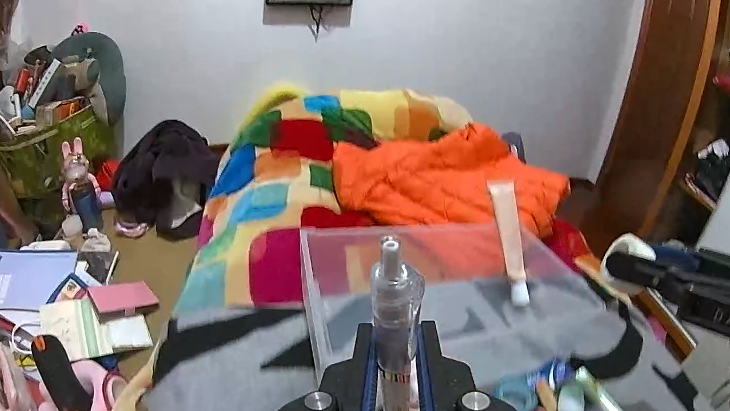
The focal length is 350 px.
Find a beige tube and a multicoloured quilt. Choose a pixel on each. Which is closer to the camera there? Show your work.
Beige tube: at (501, 191), depth ≈ 39.6 cm
Multicoloured quilt: at (272, 186), depth ≈ 70.3 cm
Compare the depths: 39.6 < 70.3
Answer: beige tube
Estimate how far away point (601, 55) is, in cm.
178.5
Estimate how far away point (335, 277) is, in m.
0.360
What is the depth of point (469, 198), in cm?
64.7
